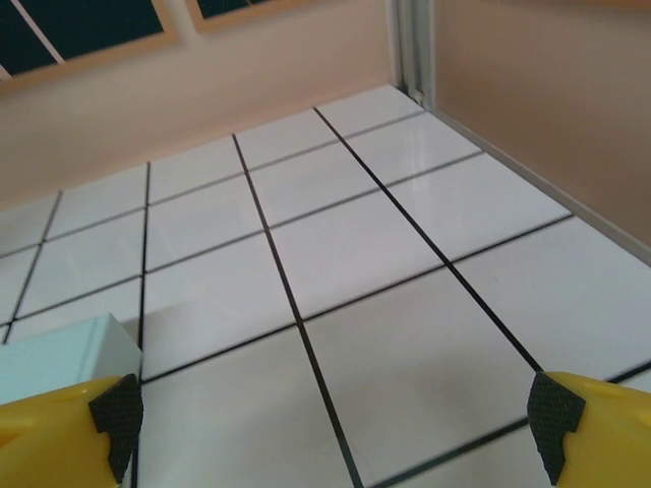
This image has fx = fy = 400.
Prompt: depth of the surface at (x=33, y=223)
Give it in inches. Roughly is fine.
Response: Around 16 in.

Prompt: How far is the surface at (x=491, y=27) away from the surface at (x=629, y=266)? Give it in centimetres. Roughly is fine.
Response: About 25 cm.

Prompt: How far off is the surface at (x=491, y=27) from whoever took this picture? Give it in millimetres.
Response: Maybe 364 mm.

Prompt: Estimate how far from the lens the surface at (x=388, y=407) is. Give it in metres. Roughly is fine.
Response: Around 0.19 m.

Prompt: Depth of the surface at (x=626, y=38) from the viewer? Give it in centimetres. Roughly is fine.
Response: Roughly 25 cm from the viewpoint.

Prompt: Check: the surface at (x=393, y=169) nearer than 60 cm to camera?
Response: yes

